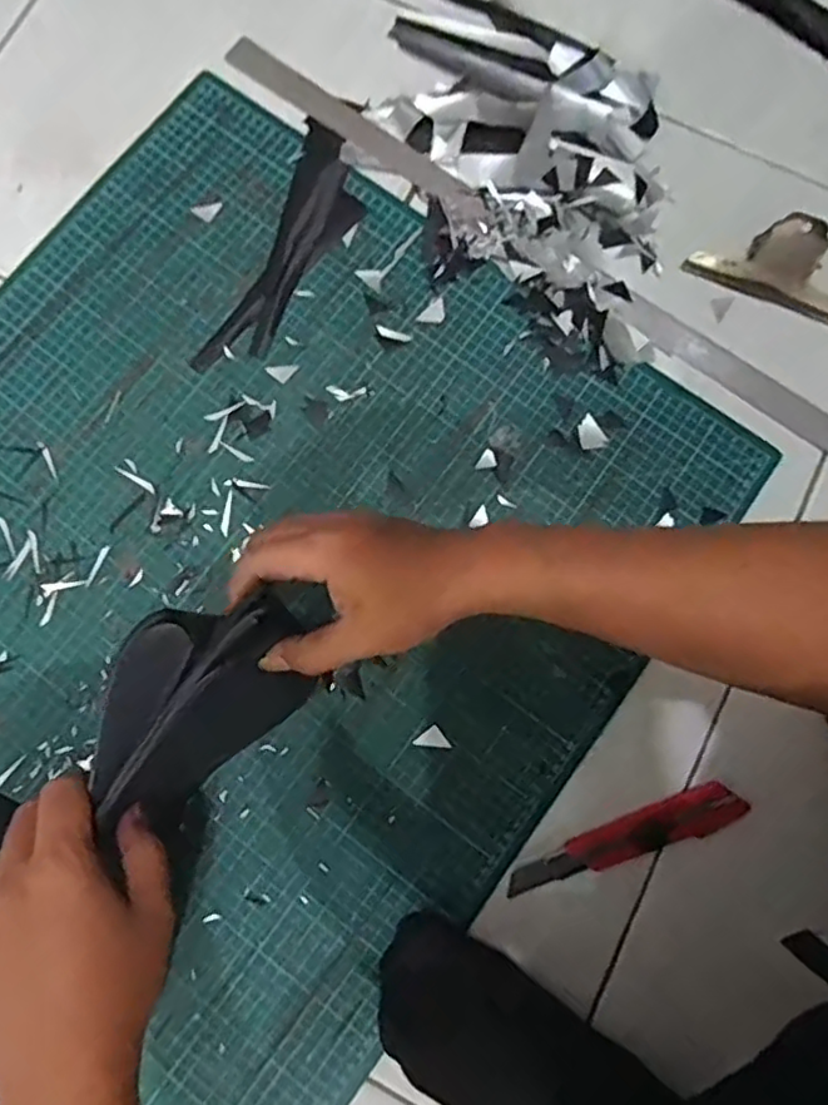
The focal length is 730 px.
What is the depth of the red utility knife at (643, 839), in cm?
52.6
